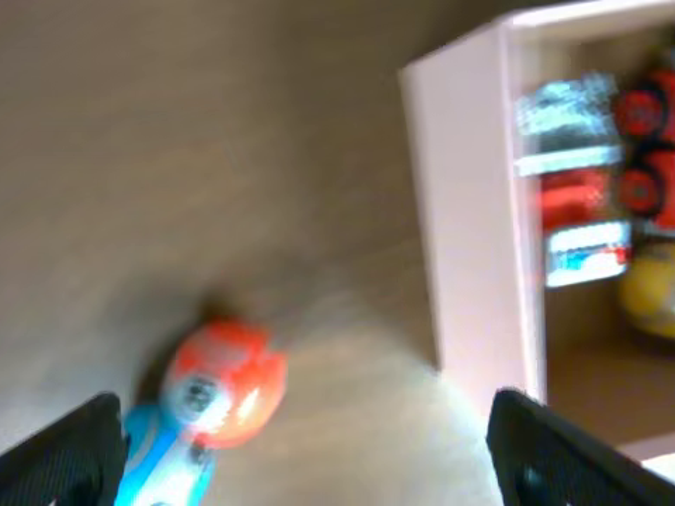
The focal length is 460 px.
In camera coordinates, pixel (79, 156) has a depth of 9 inches.
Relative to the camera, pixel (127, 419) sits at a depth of 9 inches.
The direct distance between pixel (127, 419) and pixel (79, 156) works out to 5 inches.
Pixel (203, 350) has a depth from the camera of 8 inches.
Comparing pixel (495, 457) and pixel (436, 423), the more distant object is pixel (436, 423).
